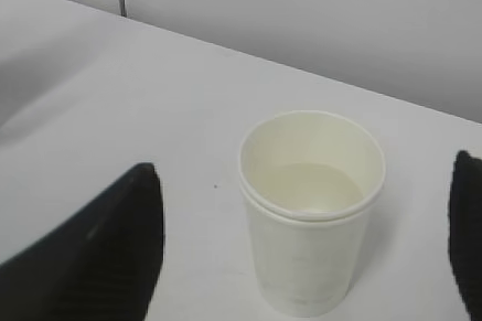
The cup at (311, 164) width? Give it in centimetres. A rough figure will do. 6 cm
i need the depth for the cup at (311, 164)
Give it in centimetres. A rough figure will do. 29 cm
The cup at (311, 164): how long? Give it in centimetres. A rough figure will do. 11 cm
